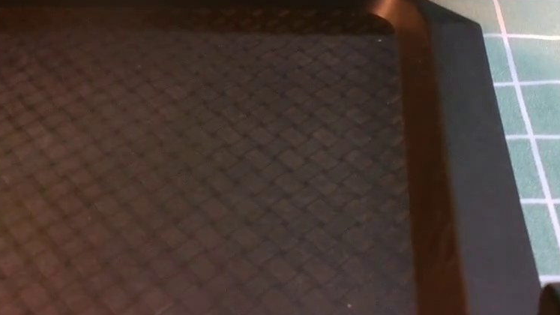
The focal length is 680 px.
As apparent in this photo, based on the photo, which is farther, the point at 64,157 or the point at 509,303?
the point at 64,157

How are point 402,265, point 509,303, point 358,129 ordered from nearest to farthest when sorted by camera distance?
point 509,303 < point 402,265 < point 358,129

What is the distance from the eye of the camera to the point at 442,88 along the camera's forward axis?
0.888 ft

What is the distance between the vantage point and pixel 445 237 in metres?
0.222

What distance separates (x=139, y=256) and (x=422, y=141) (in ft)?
0.397

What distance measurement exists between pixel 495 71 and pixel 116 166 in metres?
0.186

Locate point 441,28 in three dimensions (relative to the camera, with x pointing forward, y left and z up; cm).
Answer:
(30.8, -7.4, 6.0)

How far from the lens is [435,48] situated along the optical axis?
29.6 centimetres

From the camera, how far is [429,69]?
295 millimetres

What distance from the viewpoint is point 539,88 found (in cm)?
32.2

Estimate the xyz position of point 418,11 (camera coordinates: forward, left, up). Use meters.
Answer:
(0.339, -0.070, 0.074)

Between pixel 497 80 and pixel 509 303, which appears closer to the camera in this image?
pixel 509 303

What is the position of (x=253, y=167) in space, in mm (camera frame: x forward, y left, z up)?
(291, 11, -4)

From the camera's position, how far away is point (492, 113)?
255 mm

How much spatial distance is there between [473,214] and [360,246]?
0.051 meters

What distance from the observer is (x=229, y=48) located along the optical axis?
357 millimetres

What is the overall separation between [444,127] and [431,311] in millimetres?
72

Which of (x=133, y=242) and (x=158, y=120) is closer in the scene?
(x=133, y=242)

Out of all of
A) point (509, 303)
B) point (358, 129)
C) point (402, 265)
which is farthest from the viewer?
point (358, 129)

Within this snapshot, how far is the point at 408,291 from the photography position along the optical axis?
238mm

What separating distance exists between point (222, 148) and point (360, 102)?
0.225ft

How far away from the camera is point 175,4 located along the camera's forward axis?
15.18 inches

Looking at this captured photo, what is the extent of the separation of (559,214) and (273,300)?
12.0cm
